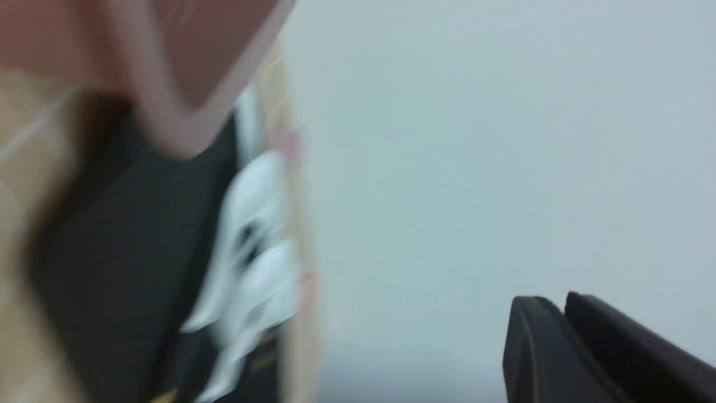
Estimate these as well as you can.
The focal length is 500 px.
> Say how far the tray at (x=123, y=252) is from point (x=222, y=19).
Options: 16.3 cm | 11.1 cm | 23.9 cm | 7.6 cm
16.3 cm
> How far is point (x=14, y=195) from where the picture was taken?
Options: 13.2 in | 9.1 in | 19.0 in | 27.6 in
9.1 in
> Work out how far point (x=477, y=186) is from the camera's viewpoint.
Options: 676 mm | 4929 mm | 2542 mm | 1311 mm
676 mm
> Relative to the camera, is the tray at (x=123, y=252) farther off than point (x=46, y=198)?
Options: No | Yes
Yes
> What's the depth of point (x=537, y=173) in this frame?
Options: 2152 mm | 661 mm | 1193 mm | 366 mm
661 mm
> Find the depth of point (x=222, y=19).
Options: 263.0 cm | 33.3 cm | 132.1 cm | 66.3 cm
33.3 cm
